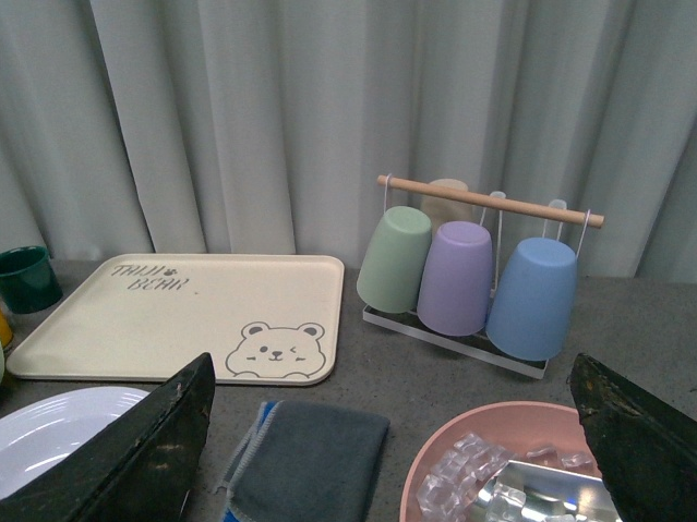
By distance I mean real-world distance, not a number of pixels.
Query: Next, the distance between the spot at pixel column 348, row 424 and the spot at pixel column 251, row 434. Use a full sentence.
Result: A straight line from the spot at pixel column 348, row 424 to the spot at pixel column 251, row 434 would be 92mm long.
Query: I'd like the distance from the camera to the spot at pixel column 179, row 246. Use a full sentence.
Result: By my estimate, the spot at pixel column 179, row 246 is 703mm from the camera.
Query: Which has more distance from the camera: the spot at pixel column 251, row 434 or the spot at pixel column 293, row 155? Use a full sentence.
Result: Between the spot at pixel column 293, row 155 and the spot at pixel column 251, row 434, the object deeper in the scene is the spot at pixel column 293, row 155.
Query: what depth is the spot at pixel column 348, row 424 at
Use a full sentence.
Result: The estimated depth of the spot at pixel column 348, row 424 from the camera is 406mm.
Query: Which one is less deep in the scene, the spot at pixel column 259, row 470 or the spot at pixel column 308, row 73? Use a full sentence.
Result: Out of the spot at pixel column 259, row 470 and the spot at pixel column 308, row 73, closest to the camera is the spot at pixel column 259, row 470.
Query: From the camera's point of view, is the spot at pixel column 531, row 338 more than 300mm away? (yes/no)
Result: yes
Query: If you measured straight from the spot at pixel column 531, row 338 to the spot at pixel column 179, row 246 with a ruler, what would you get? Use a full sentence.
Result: In the real scene, the spot at pixel column 531, row 338 and the spot at pixel column 179, row 246 are separated by 542mm, point to point.
